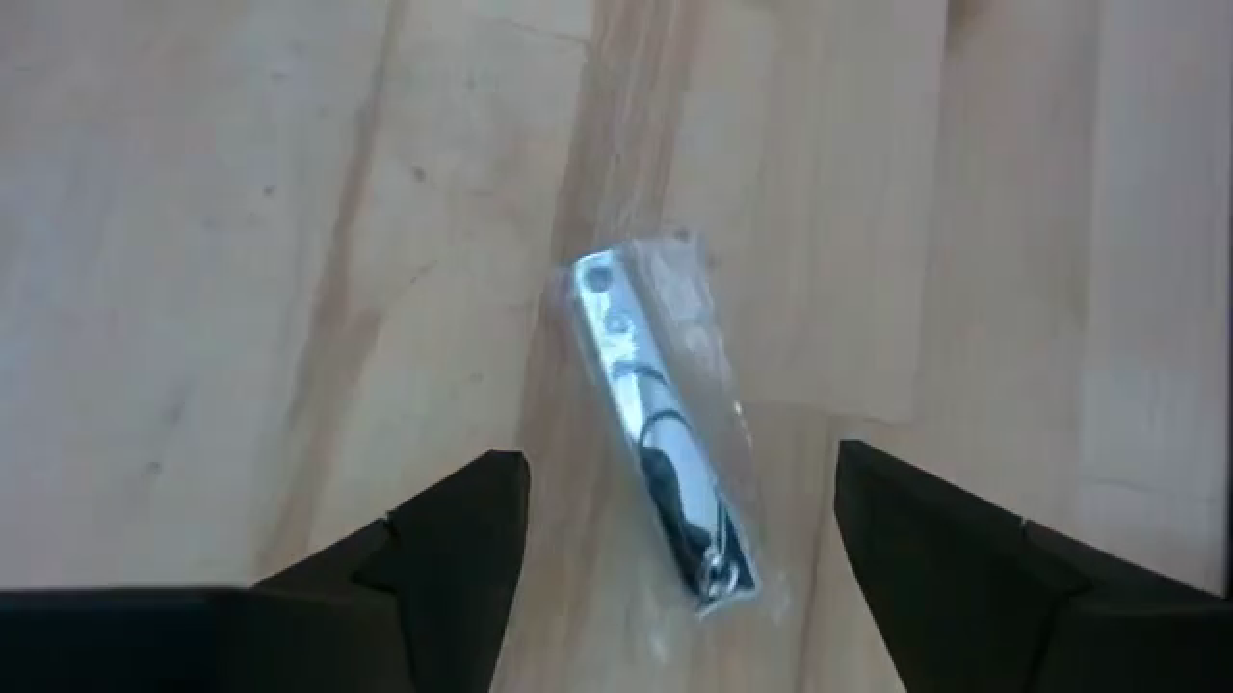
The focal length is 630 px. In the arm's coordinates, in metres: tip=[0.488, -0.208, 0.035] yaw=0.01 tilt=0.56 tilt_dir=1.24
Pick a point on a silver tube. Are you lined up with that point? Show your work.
Silver tube: at (661, 449)
Where the gripper would land: (651, 461)
Error right in the image ≈ 0.002 m
Error up in the image ≈ 0.003 m
Image right, in the arm's axes = (cos(yaw), sin(yaw)) = (cos(0.01), sin(0.01)) = (1.000, 0.010)
Image up, in the arm's axes = (-sin(yaw), cos(yaw)) = (-0.010, 1.000)
Move = error right * image right + error up * image up = 0.002 * (1.000, 0.010) + 0.003 * (-0.010, 1.000) = (0.002, 0.003) m
Goal = tip + move = (0.488, -0.208) + (0.002, 0.003) = (0.490, -0.205) m
Length of the move = sqrt(0.002^2 + 0.003^2) = 0.004 m
Lined up (within 0.02 m)? 0.004 < 0.02, so yes
